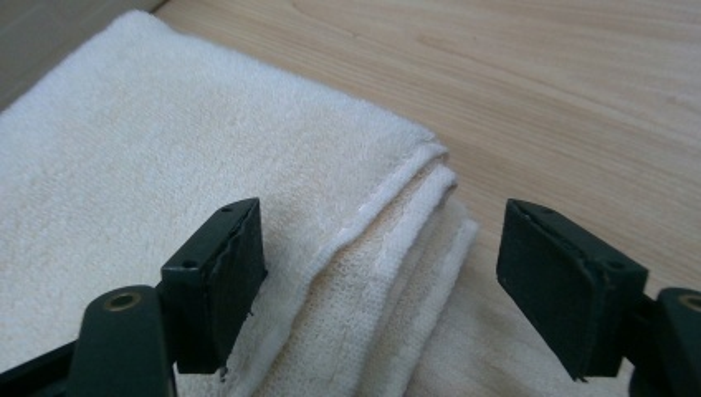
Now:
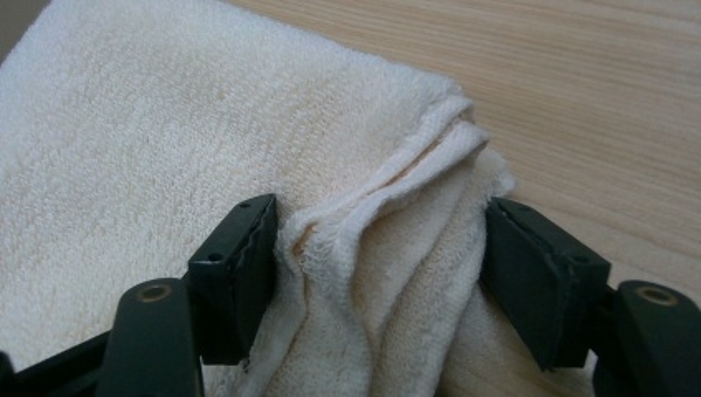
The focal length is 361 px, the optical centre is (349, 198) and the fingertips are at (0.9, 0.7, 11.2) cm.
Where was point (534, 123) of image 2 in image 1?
[492, 180]
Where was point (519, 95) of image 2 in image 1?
[481, 154]
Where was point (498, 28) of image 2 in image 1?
[466, 95]
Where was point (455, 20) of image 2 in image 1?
[432, 84]
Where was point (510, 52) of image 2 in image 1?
[475, 117]
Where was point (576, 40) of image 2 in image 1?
[528, 113]
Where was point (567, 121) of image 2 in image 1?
[518, 181]
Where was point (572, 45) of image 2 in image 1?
[525, 117]
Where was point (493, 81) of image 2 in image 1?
[459, 141]
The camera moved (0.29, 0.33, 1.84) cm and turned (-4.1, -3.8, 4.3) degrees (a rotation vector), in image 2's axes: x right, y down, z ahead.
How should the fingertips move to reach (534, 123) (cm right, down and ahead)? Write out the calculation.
In image 1: (492, 180)
Lens distortion: small
Corrected for the turn = (492, 180) rotated by (4.1, 3.8, -4.3) degrees = (519, 141)
Shift in y = 141 - 123 = 18 px
Pixels from centre = 141 - 198 = -57 px
Depth = (focal length · move down - pixels from centre · move ahead) / shift = (361 · 0.33 - (-57) · 1.84) / 18 = (119.13 - (-104.88)) / 18 = 224.01 / 18 = 12.4 cm
Right of the camera = (x - centre x) · depth / focal length = (534 - 349) · 12.4 / 361 = 6.4 cm
Down from the camera = (y - centre y) · depth / focal length = (123 - 198) · 12.4 / 361 = -2.6 cm
Offset = (right, down, depth) - fingertips = (6.4, -2.6, 12.4) - (0.9, 0.7, 11.2) = (5.5, -3.3, 1.2) cm
Between the fingers? no
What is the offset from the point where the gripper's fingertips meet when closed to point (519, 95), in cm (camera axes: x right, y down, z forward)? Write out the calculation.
In image 1: (481, 154)
Lens distortion: small
Corrected for the turn = (481, 154) rotated by (4.1, 3.8, -4.3) degrees = (506, 115)
Shift in y = 115 - 95 = 20 px
Pixels from centre = 115 - 198 = -83 px
Depth = (focal length · move down - pixels from centre · move ahead) / shift = (361 · 0.33 - (-83) · 1.84) / 20 = (119.13 - (-152.72)) / 20 = 271.85 / 20 = 13.6 cm
Right of the camera = (x - centre x) · depth / focal length = (519 - 349) · 13.6 / 361 = 6.4 cm
Down from the camera = (y - centre y) · depth / focal length = (95 - 198) · 13.6 / 361 = -3.9 cm
Offset = (right, down, depth) - fingertips = (6.4, -3.9, 13.6) - (0.9, 0.7, 11.2) = (5.5, -4.6, 2.4) cm
Between the fingers? no
